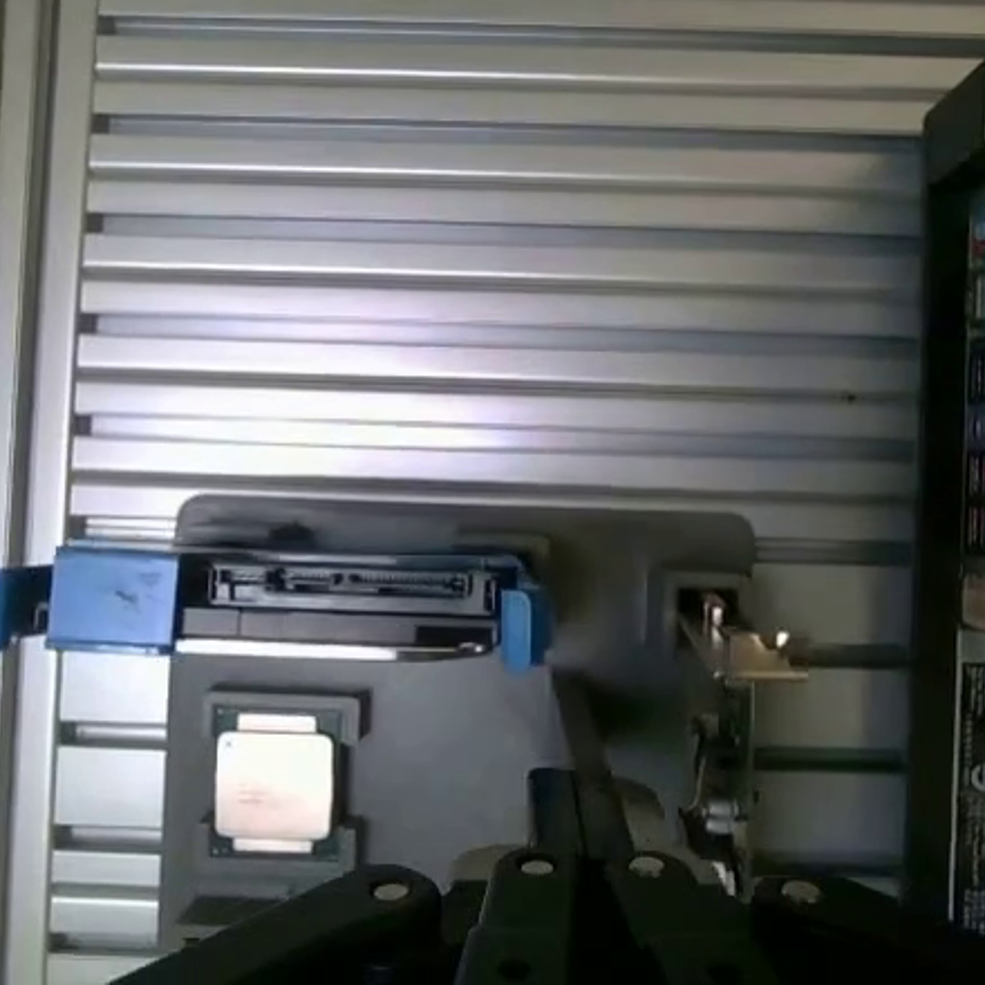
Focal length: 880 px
[request] How about the square silver processor chip, does it exceed 10 cm across?
[reply] No.
[request] So how far away from us is the square silver processor chip in this picture?
[reply] Around 31.3 cm.
